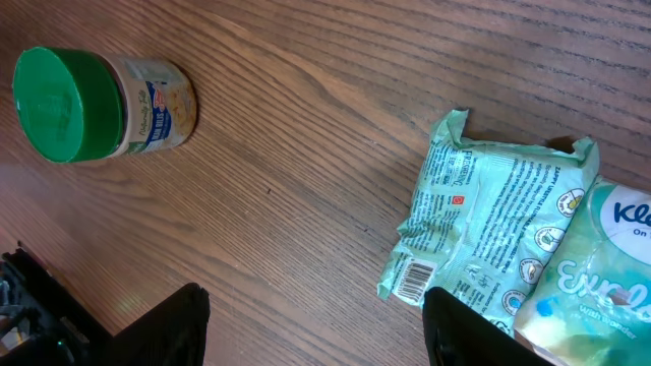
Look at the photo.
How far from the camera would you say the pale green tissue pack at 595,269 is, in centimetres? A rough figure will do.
13 cm.
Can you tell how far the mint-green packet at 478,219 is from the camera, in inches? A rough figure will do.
6 in.
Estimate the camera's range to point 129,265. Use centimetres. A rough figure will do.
33 cm.
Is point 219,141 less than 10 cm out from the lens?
No.
